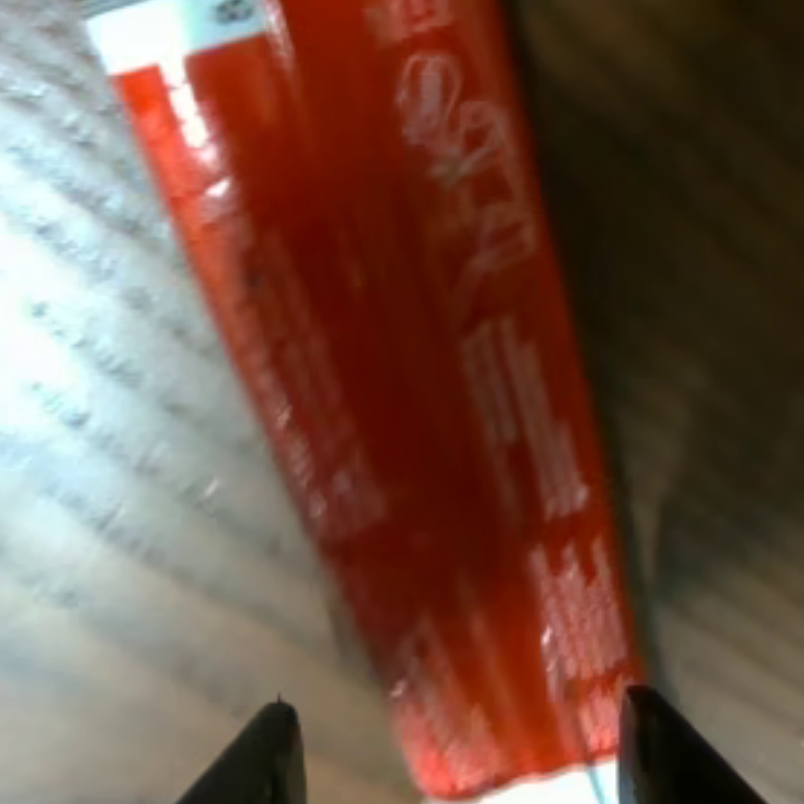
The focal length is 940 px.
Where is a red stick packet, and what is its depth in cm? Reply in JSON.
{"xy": [296, 36], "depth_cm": 7.1}
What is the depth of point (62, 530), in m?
0.097
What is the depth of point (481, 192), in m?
0.078
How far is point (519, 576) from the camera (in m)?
0.095
